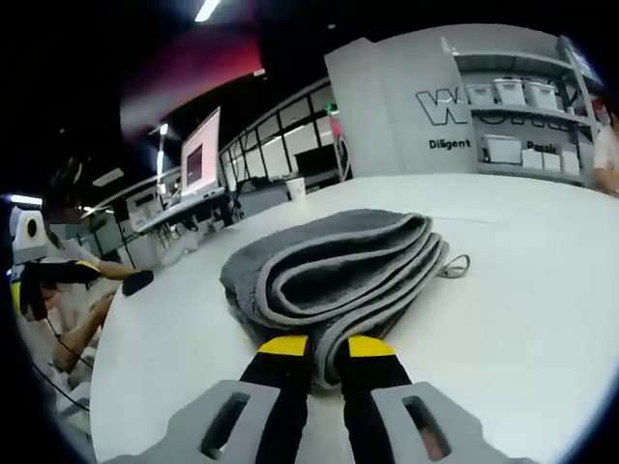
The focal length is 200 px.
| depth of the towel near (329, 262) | 11.7 centimeters |
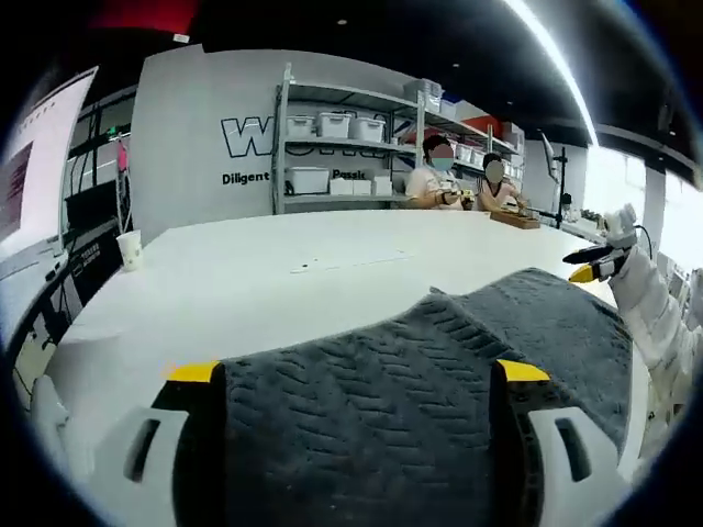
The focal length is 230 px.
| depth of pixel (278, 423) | 13.6 centimeters |
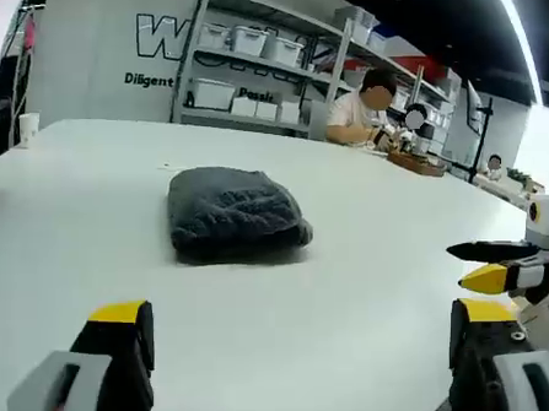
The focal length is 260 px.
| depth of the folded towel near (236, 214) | 28.7 centimeters |
